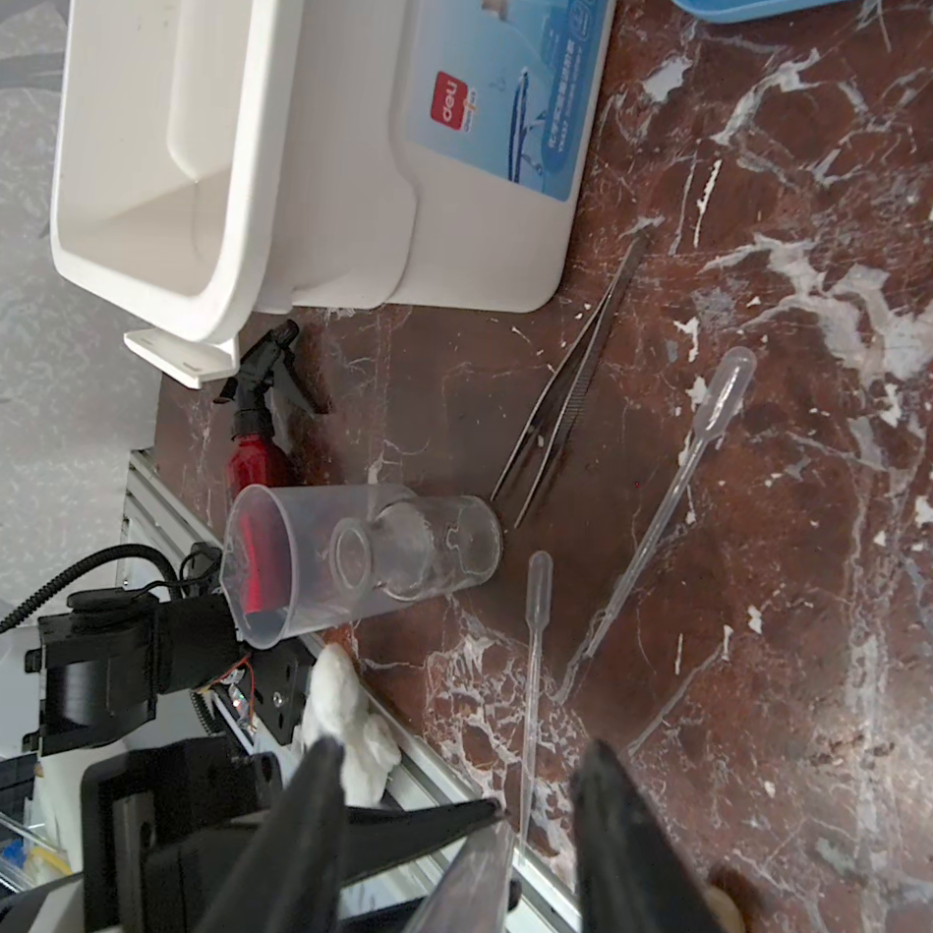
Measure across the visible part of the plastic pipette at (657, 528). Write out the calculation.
Actual size ~ 14.0 cm
Endpoints: (595, 653), (748, 349)
Size in pixels = sqrt((748 - 595)**2 + (653 - 349)**2) = 340 px
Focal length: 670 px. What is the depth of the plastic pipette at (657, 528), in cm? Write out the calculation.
Depth = focal length * actual size / size in pixels = 670 * 14.0 / 340 = 27.6 cm
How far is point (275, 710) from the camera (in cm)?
48.3
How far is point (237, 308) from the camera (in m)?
0.191
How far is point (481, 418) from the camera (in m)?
0.356
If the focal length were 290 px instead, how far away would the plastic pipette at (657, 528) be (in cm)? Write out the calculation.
Depth = focal length * actual size / size in pixels = 290 * 14.0 / 340 = 11.9 cm
